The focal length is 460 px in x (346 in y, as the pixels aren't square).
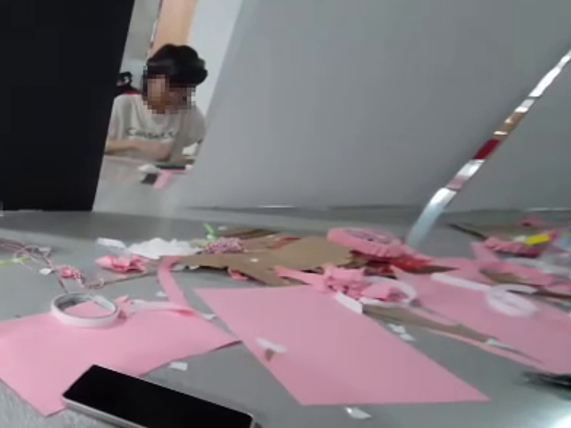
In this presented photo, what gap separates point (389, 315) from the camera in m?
0.807

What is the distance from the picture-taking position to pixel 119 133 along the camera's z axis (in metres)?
2.147

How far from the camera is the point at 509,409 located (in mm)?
606

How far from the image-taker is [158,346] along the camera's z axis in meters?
0.518

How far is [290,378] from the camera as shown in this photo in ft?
1.762

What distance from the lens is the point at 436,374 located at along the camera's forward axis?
0.647 m

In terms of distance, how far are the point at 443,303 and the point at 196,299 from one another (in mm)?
420

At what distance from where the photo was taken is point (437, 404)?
575 mm

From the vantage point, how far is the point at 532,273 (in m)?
1.205

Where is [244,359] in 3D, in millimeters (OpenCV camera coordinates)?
(-26, 211, 550)

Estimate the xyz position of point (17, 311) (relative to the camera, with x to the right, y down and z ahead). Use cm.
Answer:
(-30.0, 13.7, 50.8)

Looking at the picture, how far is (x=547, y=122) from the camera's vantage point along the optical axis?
169.7 centimetres

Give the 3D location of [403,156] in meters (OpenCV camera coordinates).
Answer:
(0.300, -0.198, 1.855)
